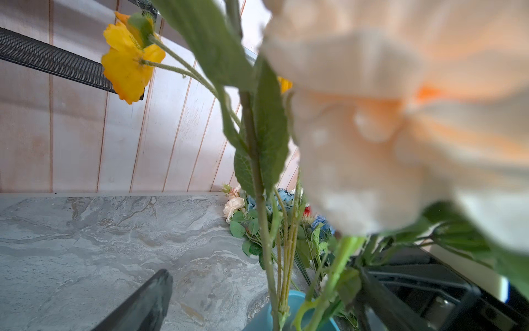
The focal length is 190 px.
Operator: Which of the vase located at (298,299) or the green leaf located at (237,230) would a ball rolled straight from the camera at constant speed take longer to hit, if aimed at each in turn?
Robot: The green leaf.
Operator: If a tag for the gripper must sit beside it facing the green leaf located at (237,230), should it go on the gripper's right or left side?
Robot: Left.
